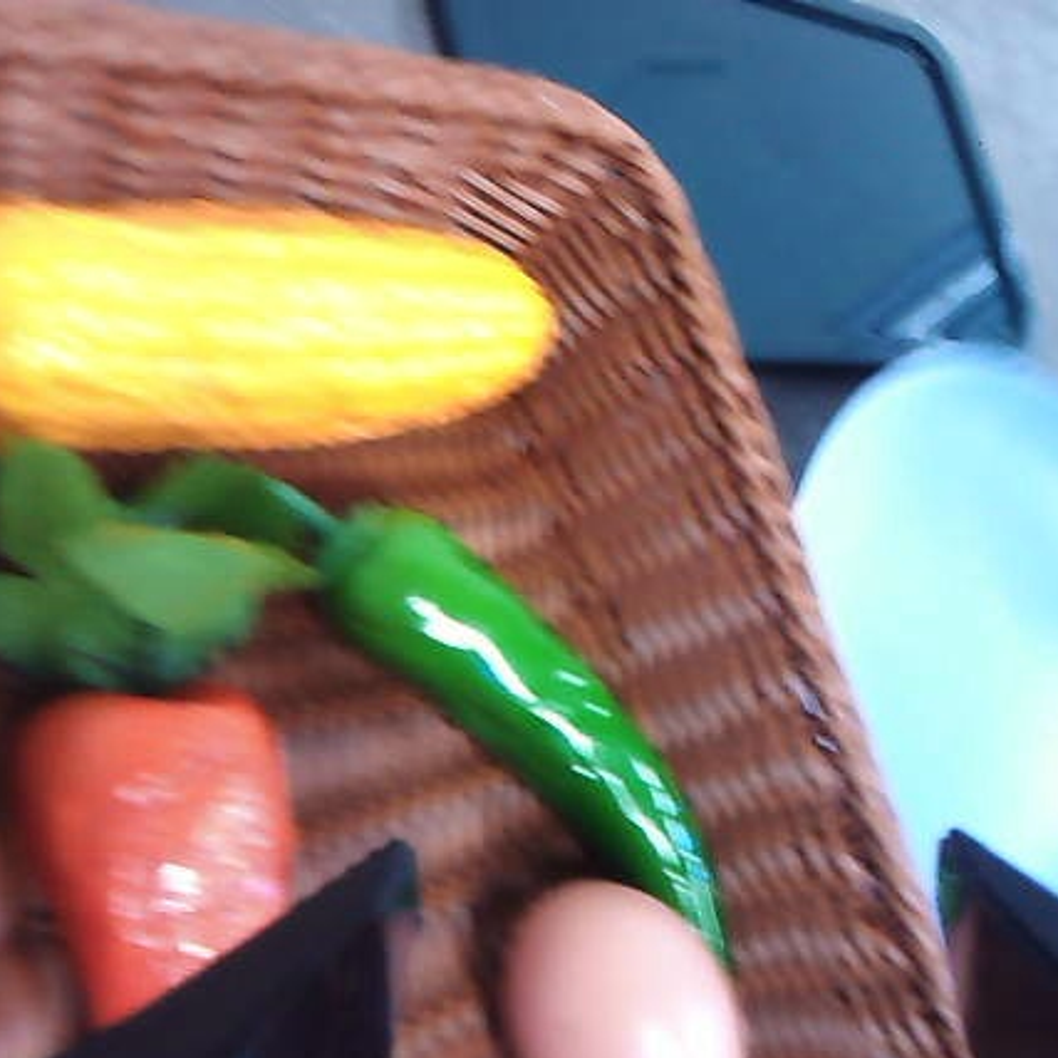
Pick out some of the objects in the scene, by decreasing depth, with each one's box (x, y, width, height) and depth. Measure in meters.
dark teal tray: [431, 0, 597, 364]; 0.437 m
green chili pepper: [320, 508, 408, 453]; 0.226 m

